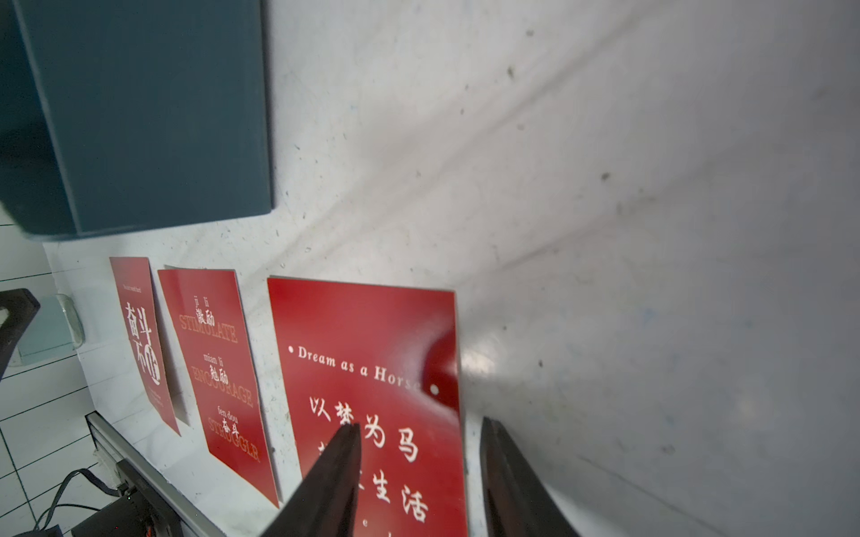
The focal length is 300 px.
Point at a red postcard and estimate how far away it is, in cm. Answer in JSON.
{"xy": [201, 293], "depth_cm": 18.7}
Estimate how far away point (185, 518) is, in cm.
30.2
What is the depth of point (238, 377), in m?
0.18
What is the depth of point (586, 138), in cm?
6.8
